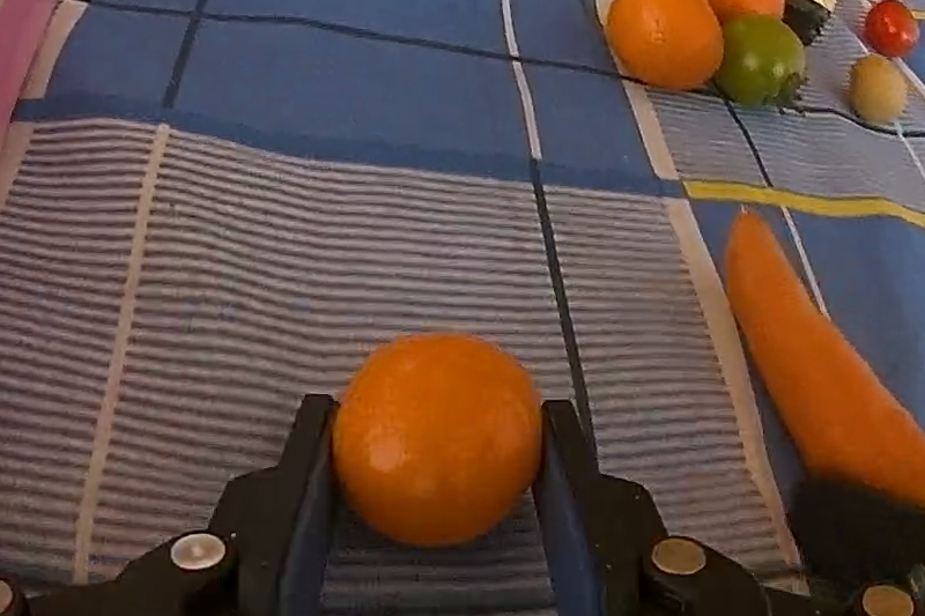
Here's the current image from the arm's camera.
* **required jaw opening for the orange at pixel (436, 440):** 0.031 m
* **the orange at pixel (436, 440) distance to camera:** 0.096 m
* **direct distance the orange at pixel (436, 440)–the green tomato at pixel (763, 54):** 0.176 m
